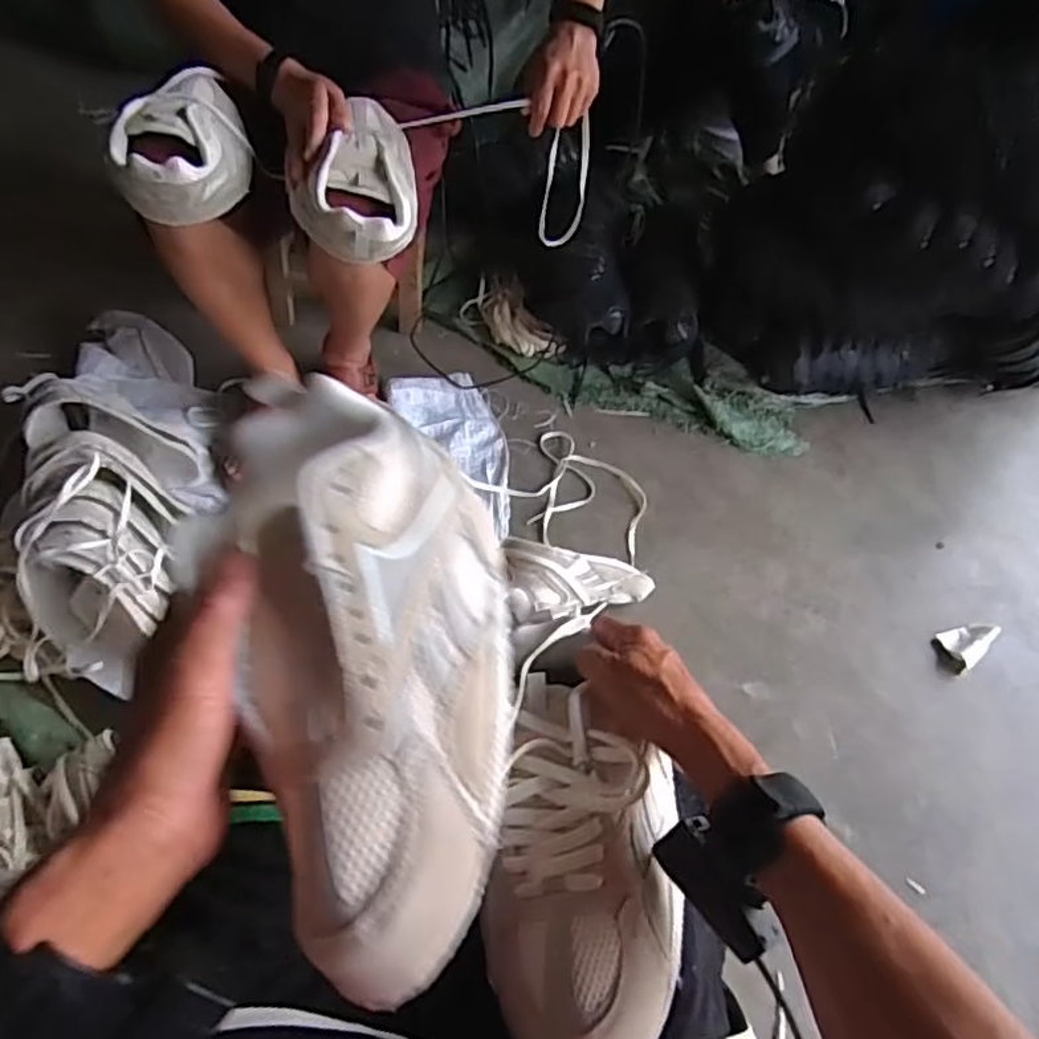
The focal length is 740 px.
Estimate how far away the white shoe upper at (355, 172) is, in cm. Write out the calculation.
Opposite edges: (353, 96), (353, 264)
Actual size ≈ 21.7 cm
Apparent size = 264 - 96 = 168 px
Depth = focal length · actual size / apparent size = 740 · 21.7 / 168 = 95.6 cm
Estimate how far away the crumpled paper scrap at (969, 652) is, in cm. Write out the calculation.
Opposite edges: (933, 649), (1001, 630)
Actual size ≈ 12.0 cm
Apparent size = √((1001 - 933)² + (649 - 630)²) = 71 px
Depth = focal length · actual size / apparent size = 740 · 12.0 / 71 = 125.1 cm
